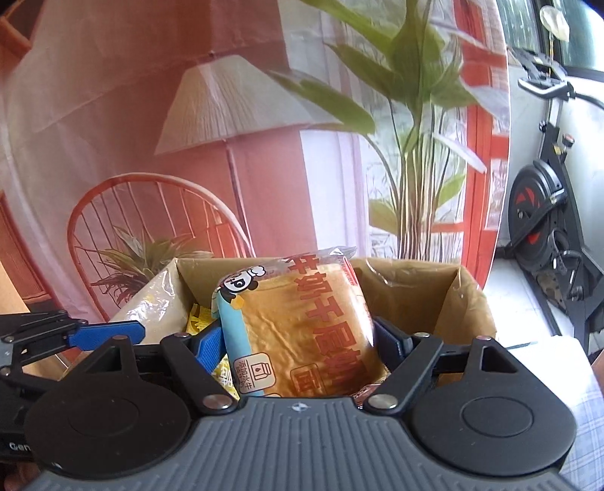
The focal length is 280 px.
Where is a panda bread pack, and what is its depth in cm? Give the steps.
Location: (296, 319)
Edge pixels: (226, 349), (368, 312)
Apparent size = √((368 - 226)² + (349 - 312)²) = 147 px
True size ≈ 6.6 cm
Distance = focal length · true size / apparent size = 280 · 6.6 / 147 = 12.6 cm
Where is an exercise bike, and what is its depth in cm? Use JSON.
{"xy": [538, 247], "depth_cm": 87.1}
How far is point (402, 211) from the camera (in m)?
0.45
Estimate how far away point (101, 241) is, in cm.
44.7
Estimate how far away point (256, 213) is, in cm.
44.6
